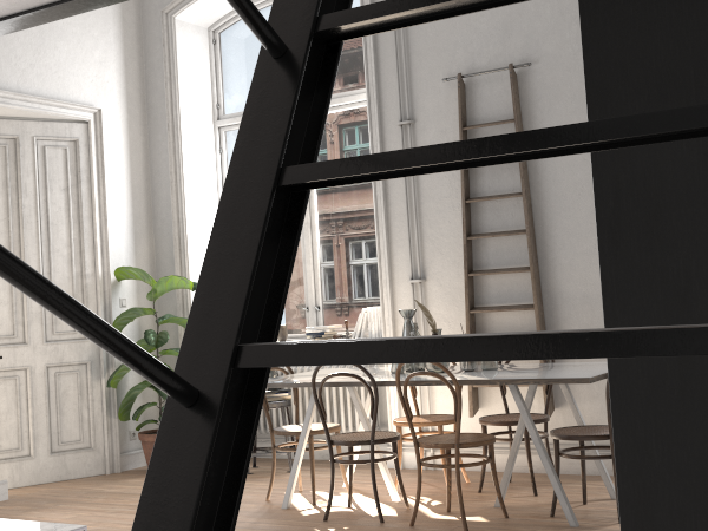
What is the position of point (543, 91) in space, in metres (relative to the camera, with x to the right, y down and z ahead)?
(1.28, -1.18, 7.18)

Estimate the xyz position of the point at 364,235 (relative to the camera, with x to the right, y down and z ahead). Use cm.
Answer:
(8, -24, 845)

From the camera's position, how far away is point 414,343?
3.55 ft

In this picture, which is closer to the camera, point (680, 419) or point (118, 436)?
point (680, 419)

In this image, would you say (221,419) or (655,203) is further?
(655,203)

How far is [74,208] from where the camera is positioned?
26.9 ft

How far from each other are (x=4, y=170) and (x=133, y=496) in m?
2.69

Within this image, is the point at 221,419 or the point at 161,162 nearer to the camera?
the point at 221,419

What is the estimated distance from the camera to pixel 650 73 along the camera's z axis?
1679mm

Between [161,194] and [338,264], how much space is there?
165 centimetres

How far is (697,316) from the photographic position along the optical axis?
1646 millimetres

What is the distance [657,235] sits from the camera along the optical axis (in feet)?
5.49

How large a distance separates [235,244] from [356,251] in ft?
23.7

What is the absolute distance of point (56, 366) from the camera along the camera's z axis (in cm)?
802

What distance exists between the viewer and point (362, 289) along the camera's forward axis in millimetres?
8450

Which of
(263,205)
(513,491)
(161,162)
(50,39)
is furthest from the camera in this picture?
(161,162)

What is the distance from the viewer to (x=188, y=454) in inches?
45.0

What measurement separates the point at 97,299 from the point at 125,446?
1.22 metres

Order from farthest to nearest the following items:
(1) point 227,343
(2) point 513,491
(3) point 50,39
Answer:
(3) point 50,39
(2) point 513,491
(1) point 227,343

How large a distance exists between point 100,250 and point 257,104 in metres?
7.18

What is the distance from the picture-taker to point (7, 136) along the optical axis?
310 inches

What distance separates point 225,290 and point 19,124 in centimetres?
722

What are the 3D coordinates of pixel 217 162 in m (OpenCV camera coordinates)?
(-1.20, -0.91, 9.11)
